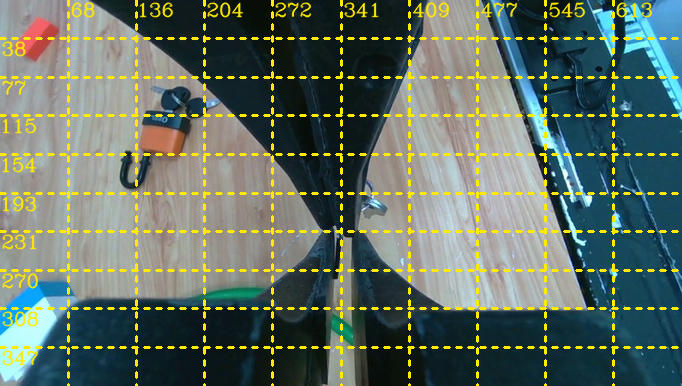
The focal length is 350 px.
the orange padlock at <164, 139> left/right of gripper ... left
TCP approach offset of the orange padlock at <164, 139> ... 7 in
